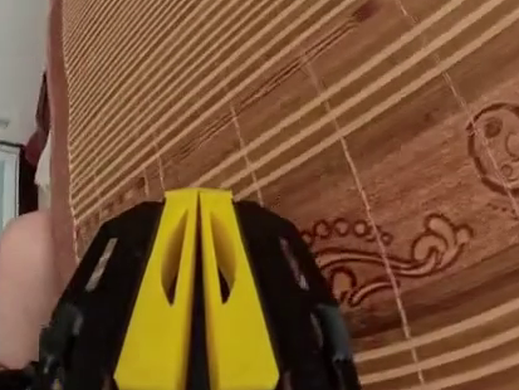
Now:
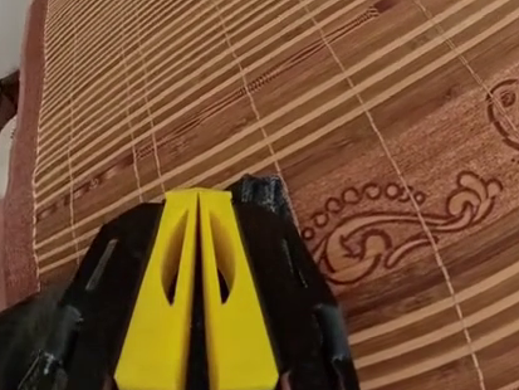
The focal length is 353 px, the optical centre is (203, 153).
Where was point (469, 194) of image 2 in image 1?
[436, 239]
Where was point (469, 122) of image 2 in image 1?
[445, 156]
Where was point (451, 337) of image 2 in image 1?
[405, 377]
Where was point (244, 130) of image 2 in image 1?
[231, 157]
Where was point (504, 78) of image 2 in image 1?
[492, 101]
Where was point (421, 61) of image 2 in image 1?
[400, 81]
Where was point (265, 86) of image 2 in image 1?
[250, 110]
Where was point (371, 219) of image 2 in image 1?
[339, 256]
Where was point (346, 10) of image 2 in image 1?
[325, 20]
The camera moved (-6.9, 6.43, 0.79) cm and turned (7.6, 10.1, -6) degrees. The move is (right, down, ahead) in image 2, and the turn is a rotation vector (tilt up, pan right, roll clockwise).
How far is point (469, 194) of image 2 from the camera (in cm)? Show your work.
Same point in image 1: (436, 239)
Lens distortion: too large to triangulate
Estimated depth ≈ 18.9 cm
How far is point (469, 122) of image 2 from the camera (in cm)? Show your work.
Same point in image 1: (445, 156)
Lens distortion: too large to triangulate
Estimated depth ≈ 20.2 cm
